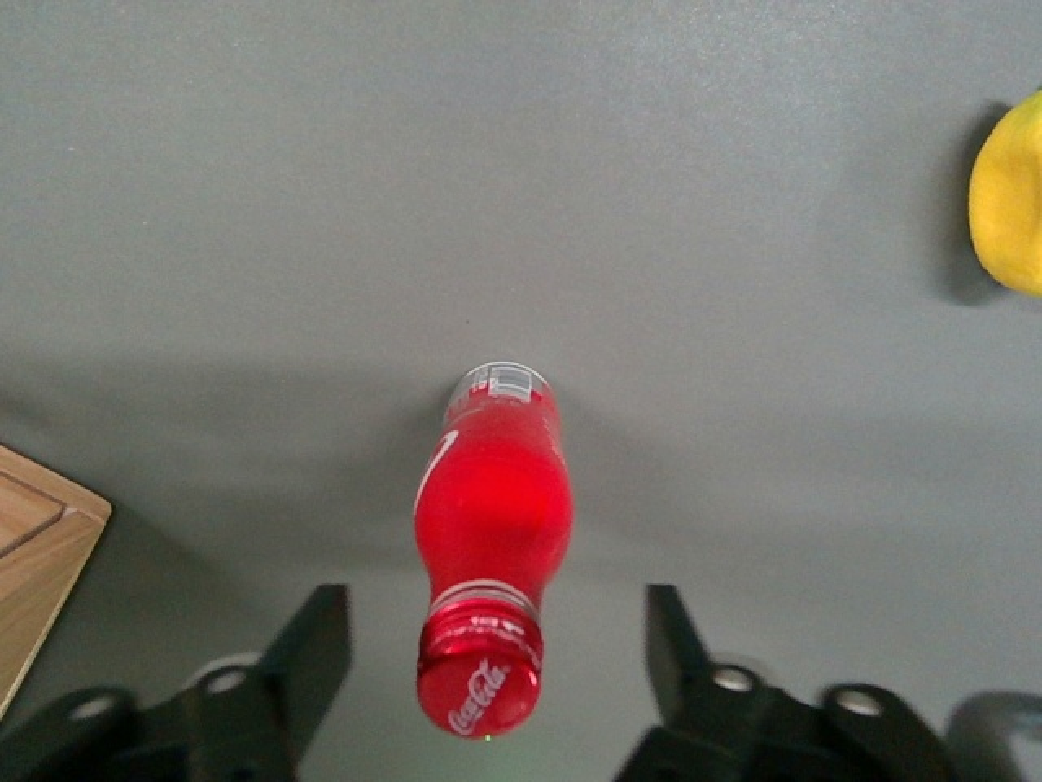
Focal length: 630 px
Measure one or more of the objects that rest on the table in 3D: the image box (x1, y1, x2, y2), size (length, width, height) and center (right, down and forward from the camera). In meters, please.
red coca-cola bottle: [415, 362, 573, 738]; [0.044, 0.038, 0.182]; [-0.010, 0.024, 0.213] m

